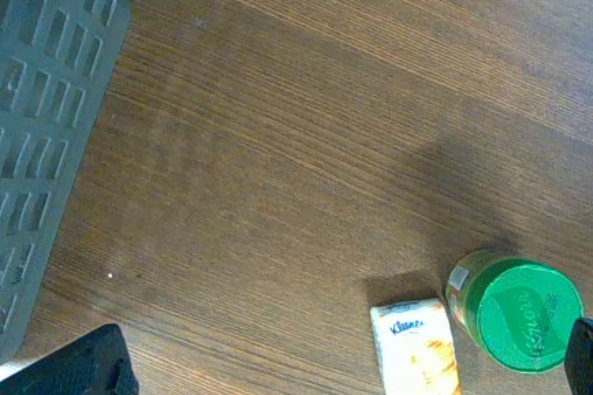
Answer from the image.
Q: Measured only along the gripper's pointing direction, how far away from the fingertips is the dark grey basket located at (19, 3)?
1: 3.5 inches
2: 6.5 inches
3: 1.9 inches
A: 2: 6.5 inches
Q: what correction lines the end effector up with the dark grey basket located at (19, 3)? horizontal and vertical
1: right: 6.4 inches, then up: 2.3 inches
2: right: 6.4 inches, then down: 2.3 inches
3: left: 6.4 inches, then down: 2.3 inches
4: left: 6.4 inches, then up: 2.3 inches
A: 4: left: 6.4 inches, then up: 2.3 inches
